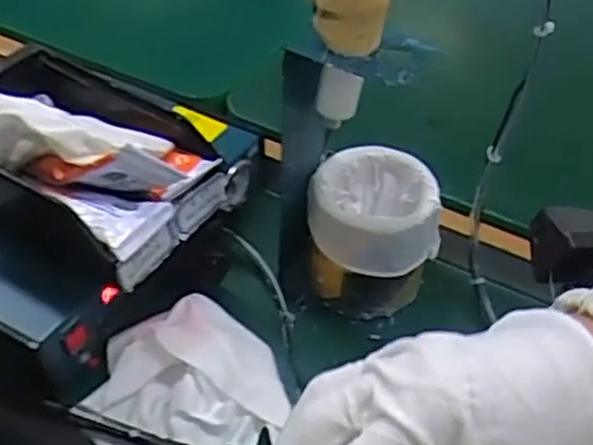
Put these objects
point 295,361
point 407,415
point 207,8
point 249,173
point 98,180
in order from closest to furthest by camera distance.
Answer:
point 407,415
point 98,180
point 295,361
point 249,173
point 207,8

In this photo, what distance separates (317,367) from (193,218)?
0.136 m

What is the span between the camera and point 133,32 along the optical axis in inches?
53.36

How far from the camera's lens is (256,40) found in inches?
51.58

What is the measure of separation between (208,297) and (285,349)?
0.067 metres

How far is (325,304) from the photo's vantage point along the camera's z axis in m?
0.547

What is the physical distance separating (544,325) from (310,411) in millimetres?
97

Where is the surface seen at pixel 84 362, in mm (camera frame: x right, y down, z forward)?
(-135, 90, 499)

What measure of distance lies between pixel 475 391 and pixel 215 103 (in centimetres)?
45.7

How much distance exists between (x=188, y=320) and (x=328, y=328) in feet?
0.324

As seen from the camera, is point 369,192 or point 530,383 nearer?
point 530,383

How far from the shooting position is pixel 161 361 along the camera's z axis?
1.650 ft

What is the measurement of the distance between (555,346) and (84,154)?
1.046ft

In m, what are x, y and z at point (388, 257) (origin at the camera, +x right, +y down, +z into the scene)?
(0.062, 0.024, 0.490)

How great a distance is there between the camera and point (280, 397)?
479 mm

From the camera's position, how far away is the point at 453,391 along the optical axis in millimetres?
242

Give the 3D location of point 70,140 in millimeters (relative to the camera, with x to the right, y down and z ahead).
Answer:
(-137, -51, 468)

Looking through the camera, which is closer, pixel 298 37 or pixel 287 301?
pixel 287 301

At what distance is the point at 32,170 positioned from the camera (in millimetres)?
495

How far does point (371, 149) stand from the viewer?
1.703 feet

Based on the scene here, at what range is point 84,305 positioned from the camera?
49.2 centimetres

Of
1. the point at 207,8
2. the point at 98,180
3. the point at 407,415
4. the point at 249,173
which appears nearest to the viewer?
the point at 407,415

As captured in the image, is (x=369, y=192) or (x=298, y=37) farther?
(x=298, y=37)
